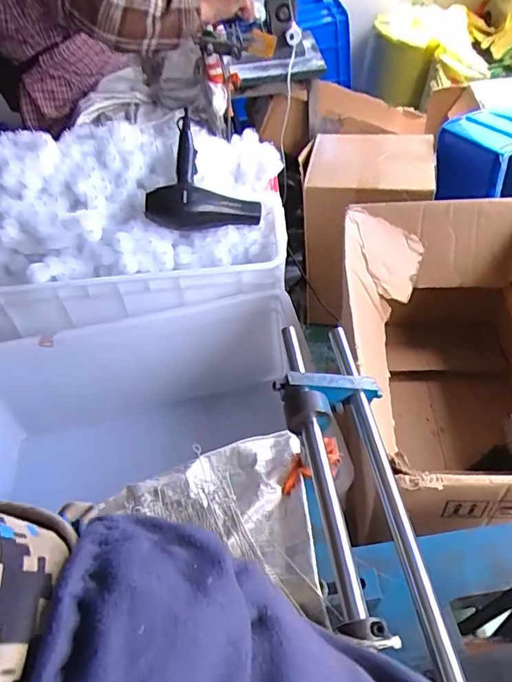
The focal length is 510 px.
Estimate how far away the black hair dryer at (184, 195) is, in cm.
100.3
